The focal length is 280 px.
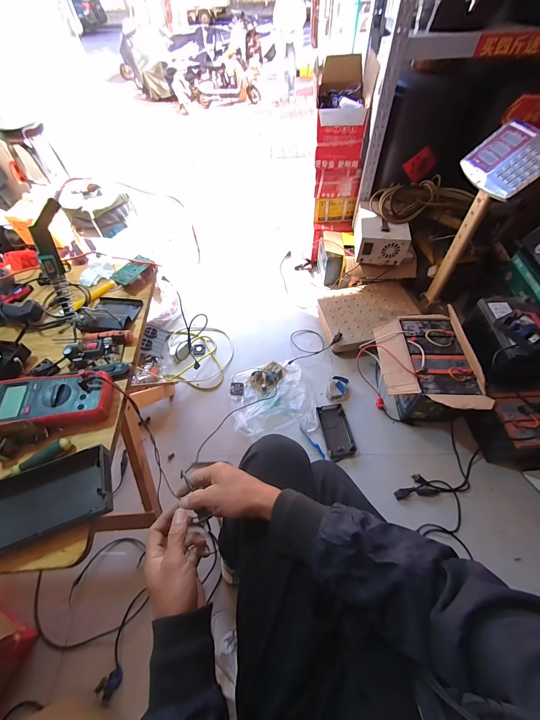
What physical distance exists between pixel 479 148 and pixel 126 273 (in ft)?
3.52

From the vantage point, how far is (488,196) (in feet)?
2.78

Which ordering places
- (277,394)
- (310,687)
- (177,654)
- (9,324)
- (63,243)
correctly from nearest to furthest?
(177,654), (310,687), (9,324), (277,394), (63,243)

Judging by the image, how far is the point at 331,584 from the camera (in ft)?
1.14

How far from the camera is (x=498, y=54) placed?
876 millimetres

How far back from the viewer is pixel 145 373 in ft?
3.65

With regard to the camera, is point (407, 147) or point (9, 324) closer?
point (9, 324)

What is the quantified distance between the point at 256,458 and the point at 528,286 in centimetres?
114.8

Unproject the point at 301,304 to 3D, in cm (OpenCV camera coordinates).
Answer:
(14.7, -26.4, 134.8)

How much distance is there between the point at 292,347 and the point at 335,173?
30.12 inches

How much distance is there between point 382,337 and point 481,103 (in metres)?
0.92

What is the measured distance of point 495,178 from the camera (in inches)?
31.34

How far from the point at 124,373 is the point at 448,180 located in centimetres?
147.0

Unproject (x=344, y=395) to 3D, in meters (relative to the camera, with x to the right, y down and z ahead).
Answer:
(0.283, 0.137, 1.084)

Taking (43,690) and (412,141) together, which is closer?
(43,690)

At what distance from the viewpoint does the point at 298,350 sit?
121.4 centimetres

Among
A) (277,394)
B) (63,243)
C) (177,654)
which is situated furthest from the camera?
(63,243)

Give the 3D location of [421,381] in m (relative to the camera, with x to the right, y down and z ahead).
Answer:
(0.489, 0.069, 0.918)

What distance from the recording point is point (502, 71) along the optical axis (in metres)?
0.95

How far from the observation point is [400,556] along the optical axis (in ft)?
1.04

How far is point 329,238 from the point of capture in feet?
4.28

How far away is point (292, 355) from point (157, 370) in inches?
21.97

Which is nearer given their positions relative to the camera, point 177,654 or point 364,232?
point 177,654
